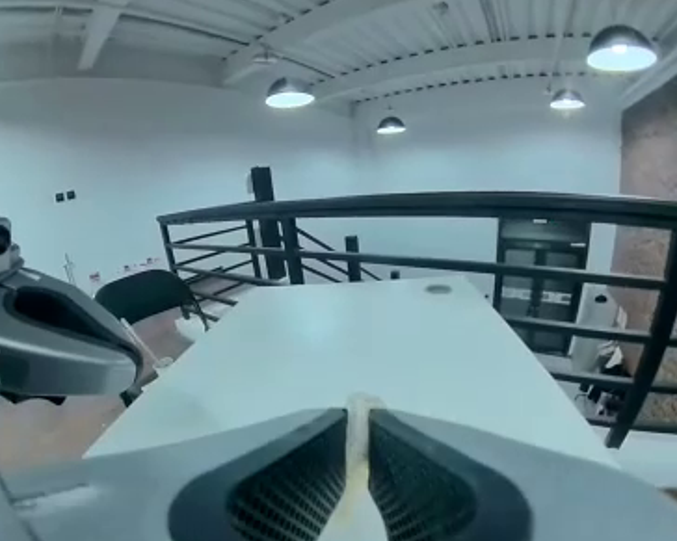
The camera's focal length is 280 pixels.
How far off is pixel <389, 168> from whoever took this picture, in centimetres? 549.2 cm.
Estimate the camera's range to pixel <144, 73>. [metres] 2.570 m.
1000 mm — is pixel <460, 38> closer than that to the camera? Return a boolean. False
